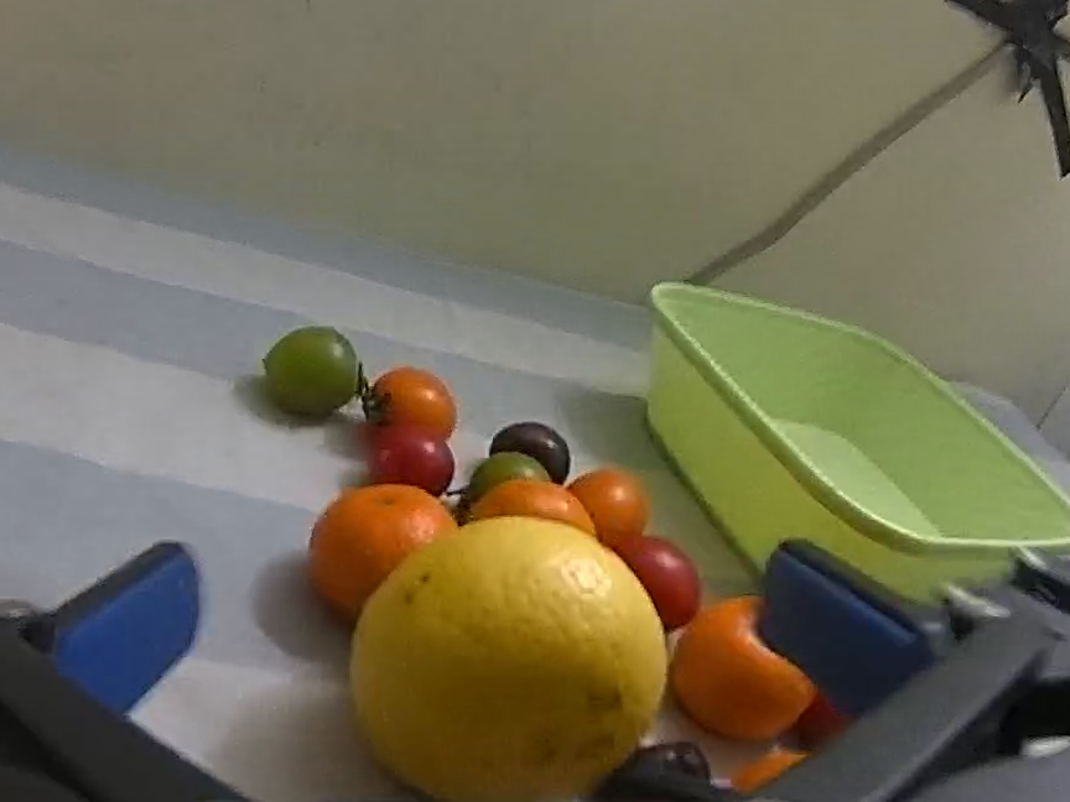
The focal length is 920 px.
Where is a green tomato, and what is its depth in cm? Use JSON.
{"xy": [310, 370], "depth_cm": 29.1}
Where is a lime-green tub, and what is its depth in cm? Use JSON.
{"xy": [858, 436], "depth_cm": 44.1}
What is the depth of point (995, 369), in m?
0.658
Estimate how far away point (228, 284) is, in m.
0.365
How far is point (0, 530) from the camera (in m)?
0.203
